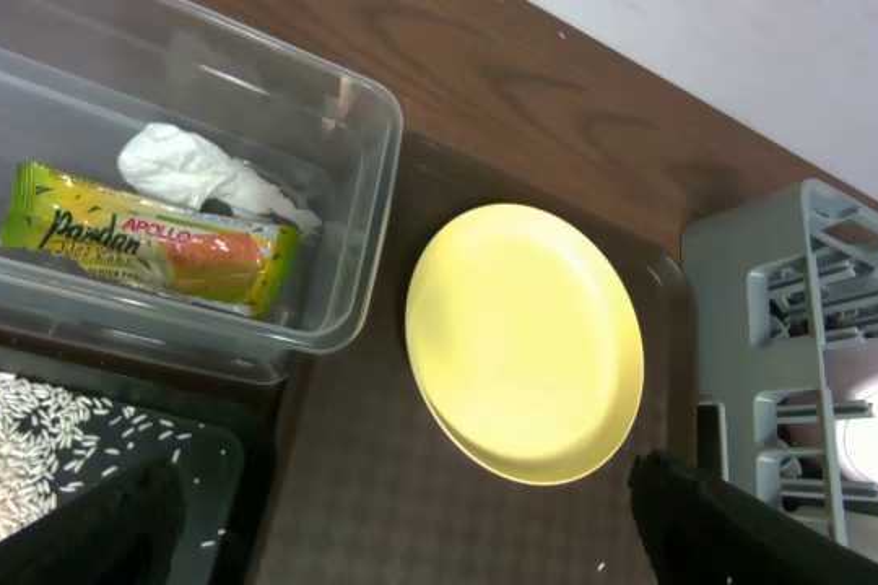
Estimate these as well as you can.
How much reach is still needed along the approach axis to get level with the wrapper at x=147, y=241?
About 18.1 cm
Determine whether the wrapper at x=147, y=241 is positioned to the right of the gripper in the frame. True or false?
False
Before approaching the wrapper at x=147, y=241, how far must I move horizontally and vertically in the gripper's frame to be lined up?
13.3 cm to the left, 2.2 cm down
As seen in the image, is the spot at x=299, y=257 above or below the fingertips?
Above
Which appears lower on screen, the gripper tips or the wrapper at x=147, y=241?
The gripper tips
